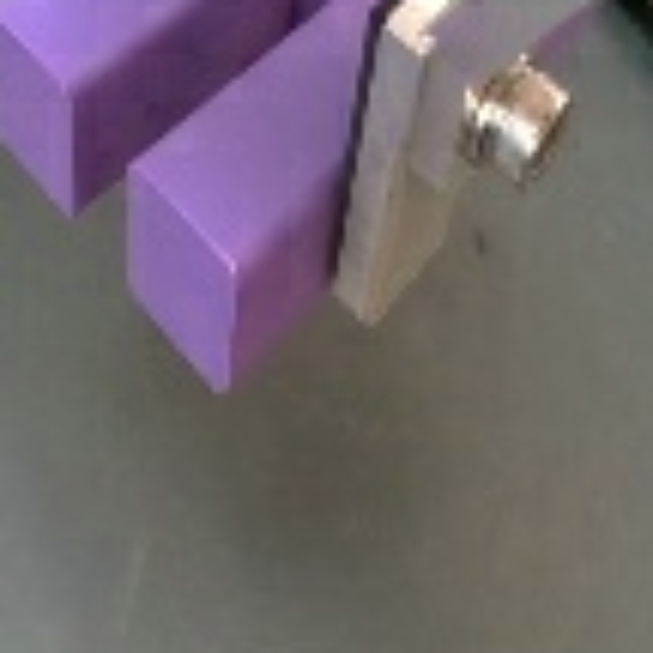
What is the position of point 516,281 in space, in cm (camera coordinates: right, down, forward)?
(4.4, -0.8, 23.3)

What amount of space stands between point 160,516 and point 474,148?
0.104 meters

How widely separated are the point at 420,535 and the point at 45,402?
8.3 cm

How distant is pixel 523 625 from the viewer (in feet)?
0.633

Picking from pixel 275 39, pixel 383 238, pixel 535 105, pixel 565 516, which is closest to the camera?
pixel 535 105

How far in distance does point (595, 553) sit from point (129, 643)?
95 millimetres

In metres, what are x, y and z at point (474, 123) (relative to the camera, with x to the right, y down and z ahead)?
(0.017, -0.018, 0.114)

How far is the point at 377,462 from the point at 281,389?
24 mm

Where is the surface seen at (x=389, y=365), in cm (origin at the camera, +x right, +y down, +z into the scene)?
(1.4, 0.7, 21.8)

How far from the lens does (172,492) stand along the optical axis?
197 millimetres

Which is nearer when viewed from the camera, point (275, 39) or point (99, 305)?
point (275, 39)

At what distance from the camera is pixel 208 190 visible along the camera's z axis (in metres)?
0.127

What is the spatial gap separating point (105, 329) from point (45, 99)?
81 millimetres

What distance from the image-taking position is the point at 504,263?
23.5cm

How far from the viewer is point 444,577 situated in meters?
0.196

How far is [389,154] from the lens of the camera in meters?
0.122

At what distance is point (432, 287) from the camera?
0.229 meters

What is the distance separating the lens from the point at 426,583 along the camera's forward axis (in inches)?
7.65

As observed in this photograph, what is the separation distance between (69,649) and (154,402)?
0.046 m

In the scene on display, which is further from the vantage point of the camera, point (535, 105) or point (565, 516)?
point (565, 516)

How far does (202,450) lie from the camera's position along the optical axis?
0.664 ft

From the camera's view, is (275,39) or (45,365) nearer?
(275,39)

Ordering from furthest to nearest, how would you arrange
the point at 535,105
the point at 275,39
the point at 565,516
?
the point at 565,516 → the point at 275,39 → the point at 535,105
